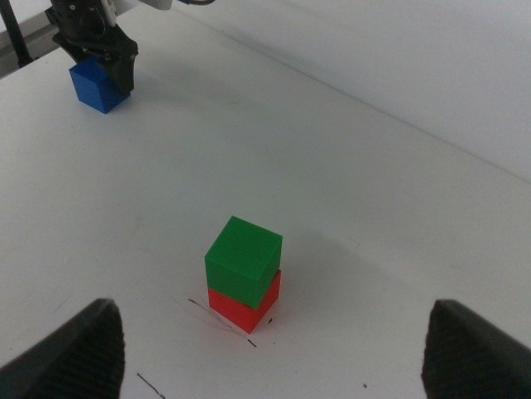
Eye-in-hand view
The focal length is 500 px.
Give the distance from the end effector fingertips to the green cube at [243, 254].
I'd put it at 29.7 cm.
